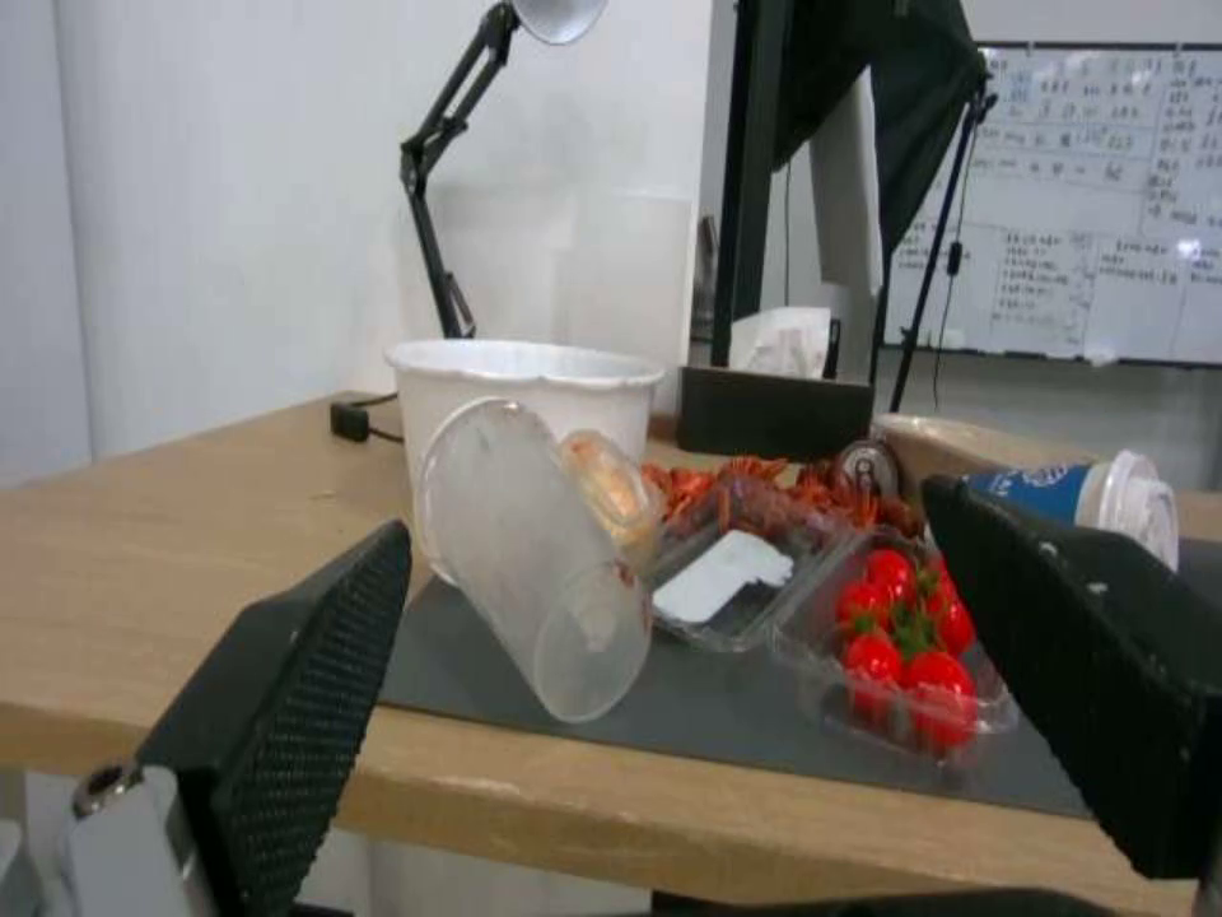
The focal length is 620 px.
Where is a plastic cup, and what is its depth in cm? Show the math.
Location: (516, 536)
Edge pixels: (469, 598), (598, 521)
Apparent size = √((598 − 469)² + (598 − 521)²) = 150 px
Physical size ≈ 6.6 cm
Distance = focal length × physical size ÷ apparent size = 620 × 6.6 ÷ 150 = 27.3 cm
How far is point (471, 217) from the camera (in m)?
0.83
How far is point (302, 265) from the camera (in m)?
0.87
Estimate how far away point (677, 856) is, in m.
0.22
